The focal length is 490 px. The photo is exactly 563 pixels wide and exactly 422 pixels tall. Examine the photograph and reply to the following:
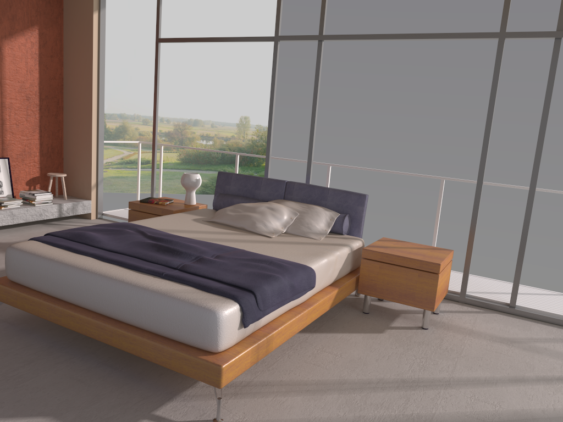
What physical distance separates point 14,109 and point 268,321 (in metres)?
4.99

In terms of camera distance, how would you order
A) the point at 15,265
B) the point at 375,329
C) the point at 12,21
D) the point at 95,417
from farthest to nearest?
the point at 12,21 > the point at 375,329 > the point at 15,265 > the point at 95,417

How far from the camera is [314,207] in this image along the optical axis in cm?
444

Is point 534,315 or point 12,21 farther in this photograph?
point 12,21

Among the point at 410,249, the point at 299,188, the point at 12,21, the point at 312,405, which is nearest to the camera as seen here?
the point at 312,405

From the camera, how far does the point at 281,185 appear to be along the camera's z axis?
4860 millimetres

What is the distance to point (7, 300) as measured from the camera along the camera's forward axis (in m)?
3.25

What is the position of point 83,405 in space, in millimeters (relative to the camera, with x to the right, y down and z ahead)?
(-1029, 1009, 2531)

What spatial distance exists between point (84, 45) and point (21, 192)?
2078mm

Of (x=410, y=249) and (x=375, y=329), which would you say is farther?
(x=410, y=249)

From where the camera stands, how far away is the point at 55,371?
2.83 meters

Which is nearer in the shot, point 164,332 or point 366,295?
point 164,332

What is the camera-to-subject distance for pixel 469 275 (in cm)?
522

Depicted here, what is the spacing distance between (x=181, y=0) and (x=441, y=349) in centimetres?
2249

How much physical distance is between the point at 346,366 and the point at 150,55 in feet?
71.8

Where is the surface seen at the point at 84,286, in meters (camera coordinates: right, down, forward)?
(-1.18, 0.45, 2.91)

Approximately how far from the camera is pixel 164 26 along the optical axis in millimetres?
22409

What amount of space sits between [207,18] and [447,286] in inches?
858

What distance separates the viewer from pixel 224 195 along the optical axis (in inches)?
196

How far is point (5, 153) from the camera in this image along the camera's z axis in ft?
20.2

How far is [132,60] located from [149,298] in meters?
21.7

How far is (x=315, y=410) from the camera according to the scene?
8.70 feet

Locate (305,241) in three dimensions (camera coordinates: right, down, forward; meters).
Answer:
(0.20, 0.25, 4.05)
